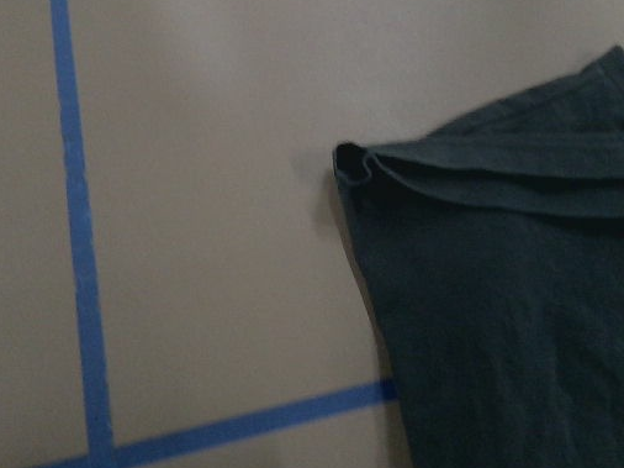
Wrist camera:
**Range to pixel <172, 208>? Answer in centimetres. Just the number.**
24.2

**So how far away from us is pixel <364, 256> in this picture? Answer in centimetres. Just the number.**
25.0

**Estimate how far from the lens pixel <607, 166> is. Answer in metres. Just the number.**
0.286

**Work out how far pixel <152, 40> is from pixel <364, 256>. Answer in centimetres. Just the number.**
14.6

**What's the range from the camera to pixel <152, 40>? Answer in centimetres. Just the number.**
27.6

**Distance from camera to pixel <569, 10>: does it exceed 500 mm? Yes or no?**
no

